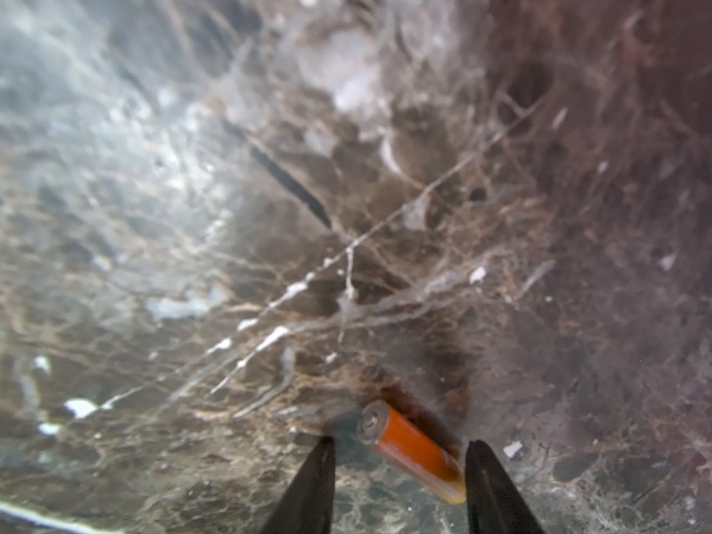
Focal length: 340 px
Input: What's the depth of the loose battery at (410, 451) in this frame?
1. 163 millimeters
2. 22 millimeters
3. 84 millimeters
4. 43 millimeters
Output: 3
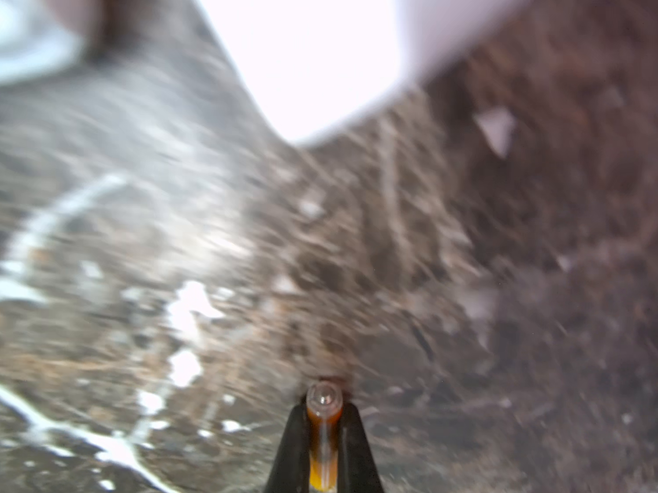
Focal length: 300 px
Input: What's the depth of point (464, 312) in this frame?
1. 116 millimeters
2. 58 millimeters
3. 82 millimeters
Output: 3
